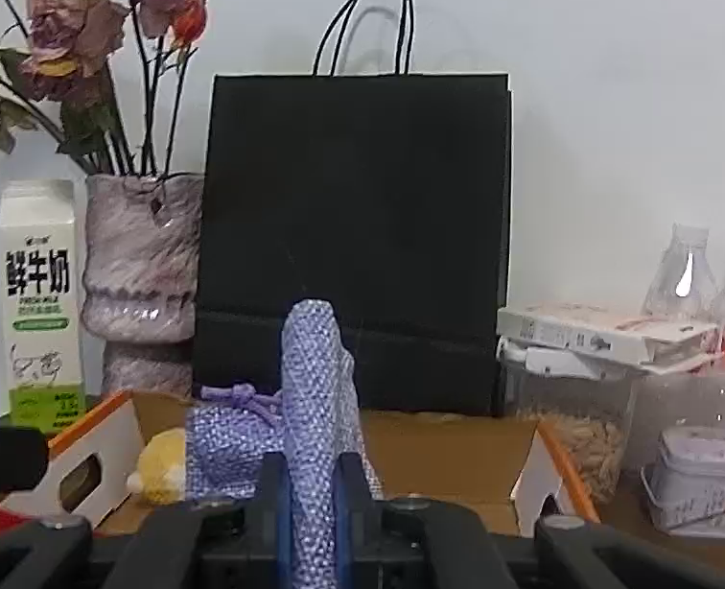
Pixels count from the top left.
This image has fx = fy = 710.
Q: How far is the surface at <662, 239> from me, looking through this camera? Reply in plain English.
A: Around 58.5 cm.
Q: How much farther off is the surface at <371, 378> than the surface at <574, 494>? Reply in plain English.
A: I'd say 15.7 cm.
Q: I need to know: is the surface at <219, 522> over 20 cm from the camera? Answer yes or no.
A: no
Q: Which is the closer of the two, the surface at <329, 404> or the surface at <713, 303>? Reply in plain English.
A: the surface at <329, 404>
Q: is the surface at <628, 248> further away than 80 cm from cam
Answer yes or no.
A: no
